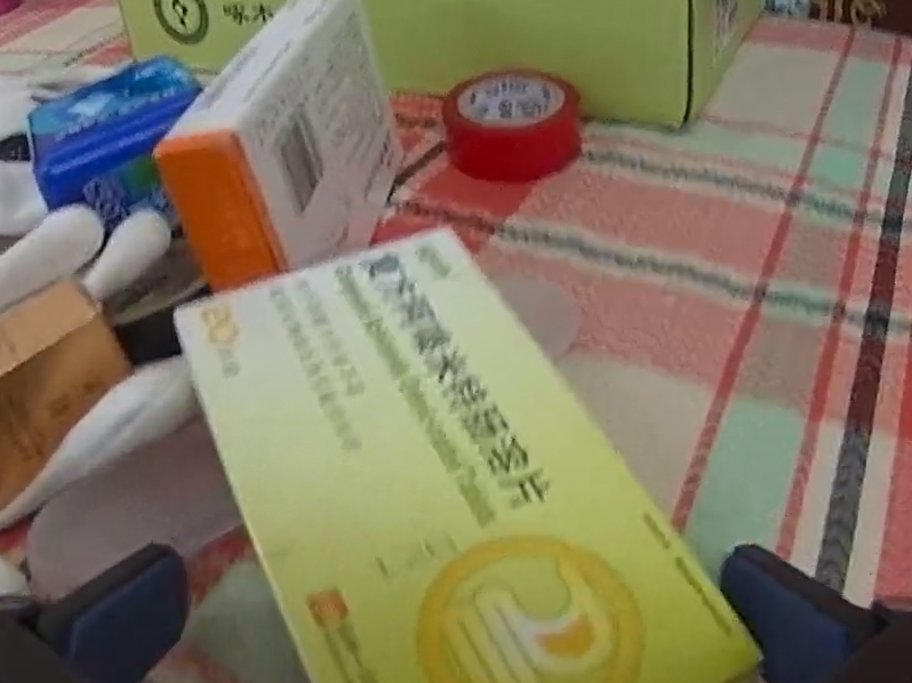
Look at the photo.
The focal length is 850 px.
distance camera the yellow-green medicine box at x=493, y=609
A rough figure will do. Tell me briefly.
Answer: Roughly 12 cm from the viewpoint.
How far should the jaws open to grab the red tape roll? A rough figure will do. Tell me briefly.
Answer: My estimate is 4 cm.
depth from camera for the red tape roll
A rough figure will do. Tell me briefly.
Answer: Roughly 26 cm from the viewpoint.
